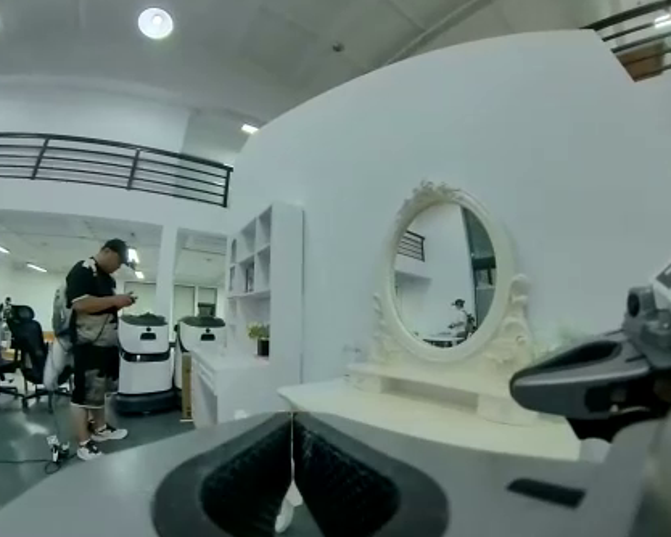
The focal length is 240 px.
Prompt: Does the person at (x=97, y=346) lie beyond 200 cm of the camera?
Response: No.

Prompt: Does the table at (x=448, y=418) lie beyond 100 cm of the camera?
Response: No.

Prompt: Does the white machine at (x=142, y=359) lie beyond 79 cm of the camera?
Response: Yes.

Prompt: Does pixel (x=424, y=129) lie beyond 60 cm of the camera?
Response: Yes.

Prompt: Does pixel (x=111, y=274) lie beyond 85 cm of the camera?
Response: Yes.

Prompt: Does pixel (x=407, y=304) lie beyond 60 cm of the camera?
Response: Yes.

